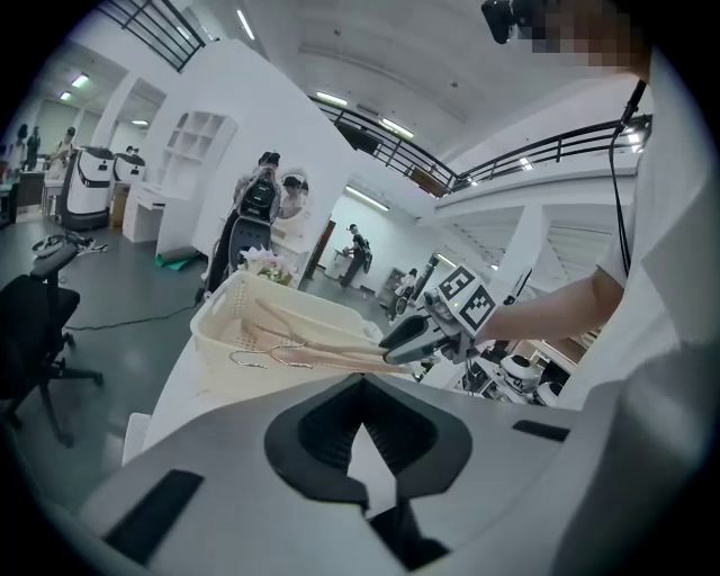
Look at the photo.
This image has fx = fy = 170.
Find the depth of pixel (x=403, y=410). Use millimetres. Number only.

67

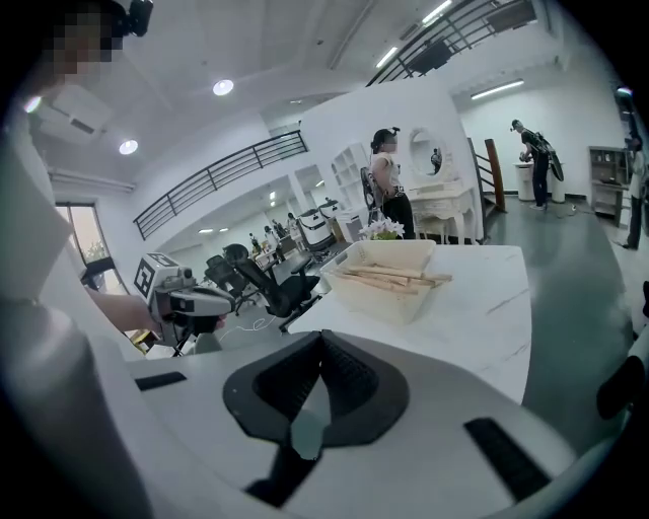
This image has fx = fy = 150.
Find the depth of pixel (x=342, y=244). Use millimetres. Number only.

3703

